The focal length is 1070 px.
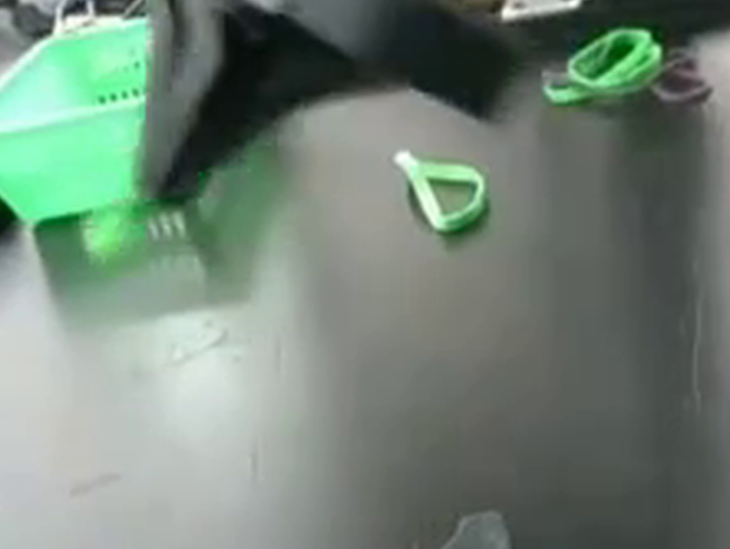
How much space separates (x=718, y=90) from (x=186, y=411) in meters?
0.306

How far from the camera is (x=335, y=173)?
1.908 feet

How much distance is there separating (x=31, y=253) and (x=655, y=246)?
0.331 meters

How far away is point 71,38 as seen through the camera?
70.4cm

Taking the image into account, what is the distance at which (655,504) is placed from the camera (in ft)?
1.007

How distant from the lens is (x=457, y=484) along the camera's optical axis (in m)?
0.344

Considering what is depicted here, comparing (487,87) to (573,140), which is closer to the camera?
(487,87)

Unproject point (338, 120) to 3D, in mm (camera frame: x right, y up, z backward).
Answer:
(-11, 86, -638)

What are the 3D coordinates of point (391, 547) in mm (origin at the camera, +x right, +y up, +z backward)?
(8, -83, -329)

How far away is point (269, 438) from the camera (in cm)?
39.9

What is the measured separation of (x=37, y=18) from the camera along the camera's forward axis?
4.435 meters

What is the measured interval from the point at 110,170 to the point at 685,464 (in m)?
0.375

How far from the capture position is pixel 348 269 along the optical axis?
49.1 cm

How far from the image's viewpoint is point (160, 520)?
377 mm

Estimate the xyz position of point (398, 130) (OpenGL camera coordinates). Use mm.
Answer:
(21, 77, -606)

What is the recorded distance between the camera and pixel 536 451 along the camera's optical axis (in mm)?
344

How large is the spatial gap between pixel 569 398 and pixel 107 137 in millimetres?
312

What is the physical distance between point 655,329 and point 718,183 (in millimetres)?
109

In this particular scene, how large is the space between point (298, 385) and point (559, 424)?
112 millimetres
